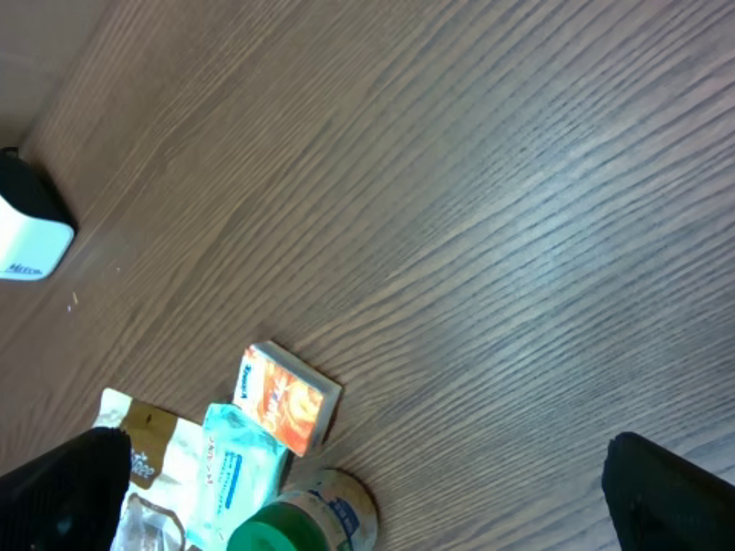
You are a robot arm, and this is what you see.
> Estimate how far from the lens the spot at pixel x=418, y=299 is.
approx. 13 in
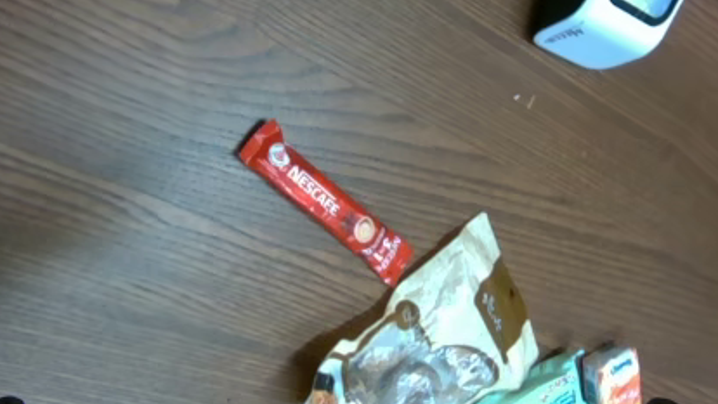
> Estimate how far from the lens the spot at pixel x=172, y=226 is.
approx. 14 in
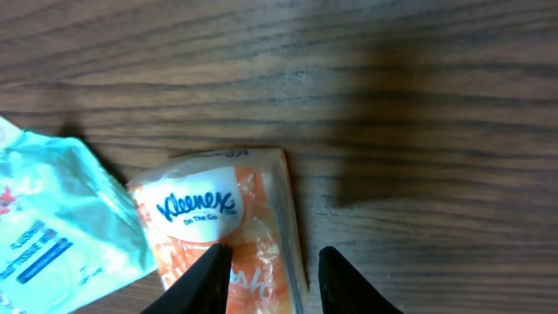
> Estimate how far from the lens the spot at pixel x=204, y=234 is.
approx. 4 in
